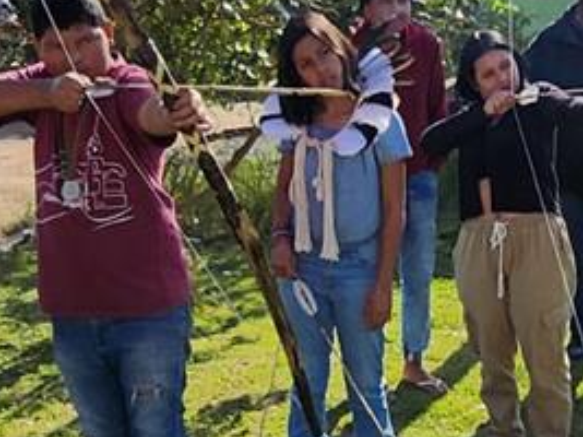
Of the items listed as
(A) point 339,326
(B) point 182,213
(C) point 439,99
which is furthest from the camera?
(B) point 182,213

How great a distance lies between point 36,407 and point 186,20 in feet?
5.86

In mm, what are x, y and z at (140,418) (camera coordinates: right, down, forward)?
(-404, 541, 3782)

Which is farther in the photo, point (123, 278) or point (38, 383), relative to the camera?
point (38, 383)

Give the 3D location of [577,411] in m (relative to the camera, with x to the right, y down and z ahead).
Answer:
(1.15, 0.78, 5.43)

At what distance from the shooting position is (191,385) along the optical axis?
6173mm

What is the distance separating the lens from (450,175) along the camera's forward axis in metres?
10.3

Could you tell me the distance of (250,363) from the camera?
647cm

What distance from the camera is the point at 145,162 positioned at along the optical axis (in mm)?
3685

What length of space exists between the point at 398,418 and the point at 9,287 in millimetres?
3667

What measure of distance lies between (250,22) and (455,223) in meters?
3.53

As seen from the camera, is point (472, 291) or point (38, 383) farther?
point (38, 383)

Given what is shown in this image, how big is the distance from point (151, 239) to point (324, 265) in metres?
0.75

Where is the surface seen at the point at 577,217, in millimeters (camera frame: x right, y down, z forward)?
(1225, -7, 5827)

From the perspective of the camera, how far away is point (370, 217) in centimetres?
424

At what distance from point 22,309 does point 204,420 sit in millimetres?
2507

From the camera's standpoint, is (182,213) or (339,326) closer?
(339,326)

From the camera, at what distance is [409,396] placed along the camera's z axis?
577 cm

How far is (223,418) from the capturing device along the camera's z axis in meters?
5.68

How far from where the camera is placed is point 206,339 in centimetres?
705

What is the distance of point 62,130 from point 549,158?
68.7 inches

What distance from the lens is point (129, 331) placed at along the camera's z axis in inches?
146

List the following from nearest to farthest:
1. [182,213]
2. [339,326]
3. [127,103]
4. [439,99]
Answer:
[127,103], [339,326], [439,99], [182,213]
